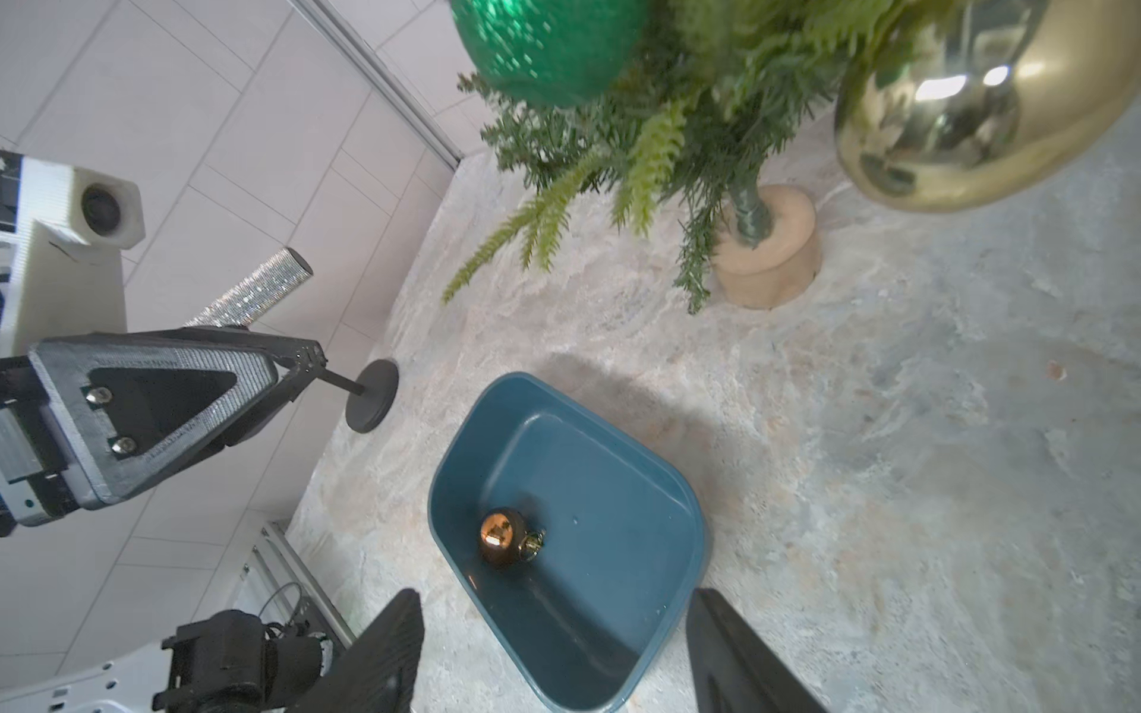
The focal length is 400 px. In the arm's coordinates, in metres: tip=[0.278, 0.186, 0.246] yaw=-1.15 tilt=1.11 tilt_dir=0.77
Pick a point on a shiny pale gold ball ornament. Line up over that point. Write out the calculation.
Shiny pale gold ball ornament: at (992, 87)
Spot straight below the gripper: (758, 624)
Error right in the picture ≈ 0.116 m
Error up in the picture ≈ 0.097 m
Picture right, in the arm's axes = (cos(yaw), sin(yaw)) = (cos(-1.15), sin(-1.15)) = (0.408, -0.913)
Picture up, in the arm's axes = (-sin(yaw), cos(yaw)) = (0.913, 0.408)
Move = error right × picture right + error up × picture up = 0.116 × (0.408, -0.913) + 0.097 × (0.913, 0.408) = (0.136, -0.066) m
New position = tip + move = (0.278, 0.186) + (0.136, -0.066) = (0.414, 0.120) m
Distance to move = √(0.136² + (-0.066)²) = 0.151 m
Lined up already (within 0.02 m)? 0.151 ≥ 0.02, so no
